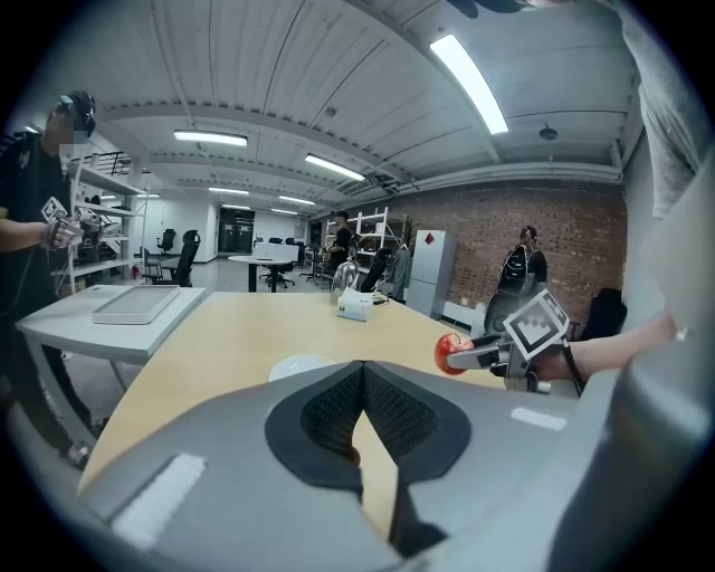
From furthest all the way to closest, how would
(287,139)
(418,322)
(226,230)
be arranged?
(226,230) → (287,139) → (418,322)

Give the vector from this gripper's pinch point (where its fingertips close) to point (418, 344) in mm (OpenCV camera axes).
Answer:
(184, 157, 418)

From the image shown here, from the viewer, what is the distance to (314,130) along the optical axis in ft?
6.657

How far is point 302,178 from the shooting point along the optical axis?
3800 mm

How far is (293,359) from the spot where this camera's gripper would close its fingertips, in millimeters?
324

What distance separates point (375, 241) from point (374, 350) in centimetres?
377.0

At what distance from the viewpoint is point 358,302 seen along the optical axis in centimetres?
66.3

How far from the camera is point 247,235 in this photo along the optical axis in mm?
4927

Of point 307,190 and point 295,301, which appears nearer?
point 295,301

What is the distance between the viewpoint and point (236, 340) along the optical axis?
1.284 feet

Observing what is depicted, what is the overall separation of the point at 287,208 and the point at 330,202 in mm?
1391

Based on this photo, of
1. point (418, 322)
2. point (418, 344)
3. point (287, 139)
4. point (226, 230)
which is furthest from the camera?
point (226, 230)

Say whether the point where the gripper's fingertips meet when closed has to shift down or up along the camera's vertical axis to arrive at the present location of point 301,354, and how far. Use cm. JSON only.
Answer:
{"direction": "down", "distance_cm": 12.4}

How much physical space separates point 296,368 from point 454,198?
3483 millimetres

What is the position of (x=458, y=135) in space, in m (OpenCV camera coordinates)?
(1.369, -2.050, 1.724)

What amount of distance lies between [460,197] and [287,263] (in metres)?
3.176

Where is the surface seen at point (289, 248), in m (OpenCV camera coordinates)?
(-1.094, -0.514, 2.471)

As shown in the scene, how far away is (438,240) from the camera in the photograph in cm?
244.1

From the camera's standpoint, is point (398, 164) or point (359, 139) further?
point (398, 164)

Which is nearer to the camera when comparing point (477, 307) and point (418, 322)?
point (418, 322)

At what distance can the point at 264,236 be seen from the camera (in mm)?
4865

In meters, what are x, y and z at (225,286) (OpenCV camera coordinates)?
(-2.882, 0.103, 3.031)

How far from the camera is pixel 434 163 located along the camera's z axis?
264.0cm

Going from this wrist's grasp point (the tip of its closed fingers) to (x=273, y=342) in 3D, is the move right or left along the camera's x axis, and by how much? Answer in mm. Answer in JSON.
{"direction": "left", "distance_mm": 252}

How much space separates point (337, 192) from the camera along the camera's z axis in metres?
4.682

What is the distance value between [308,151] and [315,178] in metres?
1.290

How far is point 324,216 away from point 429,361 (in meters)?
5.413
